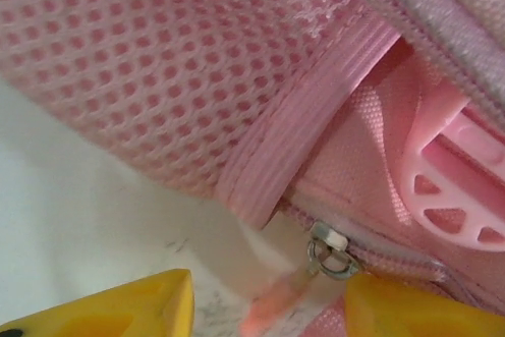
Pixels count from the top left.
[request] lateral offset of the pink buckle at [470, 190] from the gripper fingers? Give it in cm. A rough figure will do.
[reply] right by 4
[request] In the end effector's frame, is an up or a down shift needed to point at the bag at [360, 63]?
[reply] up
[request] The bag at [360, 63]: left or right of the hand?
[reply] right
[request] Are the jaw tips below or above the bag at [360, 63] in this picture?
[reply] below
